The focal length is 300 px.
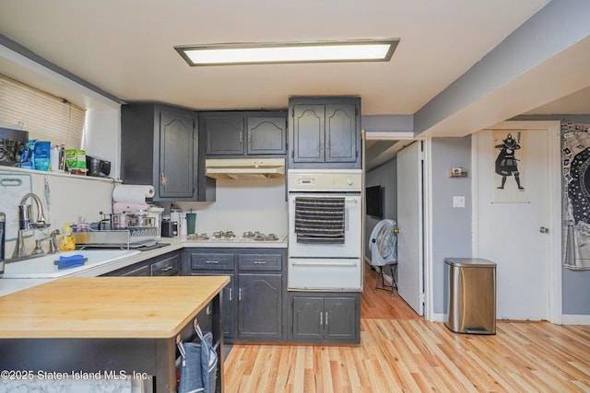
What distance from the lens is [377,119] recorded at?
10.7ft

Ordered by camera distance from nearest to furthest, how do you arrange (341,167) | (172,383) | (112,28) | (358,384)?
(172,383) < (112,28) < (358,384) < (341,167)

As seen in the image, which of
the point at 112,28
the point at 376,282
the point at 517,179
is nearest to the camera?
the point at 112,28

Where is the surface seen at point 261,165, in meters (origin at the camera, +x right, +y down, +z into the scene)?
(-0.32, -0.30, 2.89)

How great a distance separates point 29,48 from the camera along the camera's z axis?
6.09 ft

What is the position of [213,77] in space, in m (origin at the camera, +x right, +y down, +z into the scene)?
(-0.61, -0.89, 2.26)

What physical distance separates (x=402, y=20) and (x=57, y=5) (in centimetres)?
171

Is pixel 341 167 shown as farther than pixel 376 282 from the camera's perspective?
No

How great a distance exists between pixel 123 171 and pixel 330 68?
2093 mm

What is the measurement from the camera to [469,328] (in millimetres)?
2889

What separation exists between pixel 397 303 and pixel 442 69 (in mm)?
2812

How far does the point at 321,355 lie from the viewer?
8.14 feet

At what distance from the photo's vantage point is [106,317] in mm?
952

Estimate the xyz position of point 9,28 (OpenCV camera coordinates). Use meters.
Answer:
(-1.55, -0.92, 1.64)

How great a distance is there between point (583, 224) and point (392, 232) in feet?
6.40

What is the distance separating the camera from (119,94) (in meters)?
2.62

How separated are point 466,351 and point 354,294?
1.04m

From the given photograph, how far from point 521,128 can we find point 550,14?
7.02ft

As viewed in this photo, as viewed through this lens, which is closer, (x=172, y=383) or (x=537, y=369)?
(x=172, y=383)

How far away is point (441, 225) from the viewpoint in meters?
3.18

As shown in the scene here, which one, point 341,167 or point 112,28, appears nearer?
point 112,28

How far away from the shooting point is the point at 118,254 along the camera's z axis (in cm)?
207

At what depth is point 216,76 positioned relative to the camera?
2.24 m
